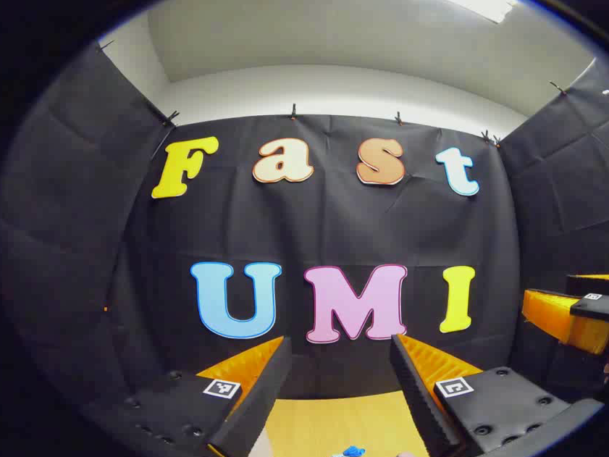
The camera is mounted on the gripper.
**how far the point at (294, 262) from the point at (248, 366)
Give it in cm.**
75.1 centimetres

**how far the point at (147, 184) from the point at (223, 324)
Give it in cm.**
84.7 centimetres

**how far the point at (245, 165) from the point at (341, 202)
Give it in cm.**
46.2 centimetres

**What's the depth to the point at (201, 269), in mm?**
821 millimetres

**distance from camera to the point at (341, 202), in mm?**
911 millimetres

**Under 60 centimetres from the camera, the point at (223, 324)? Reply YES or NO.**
NO

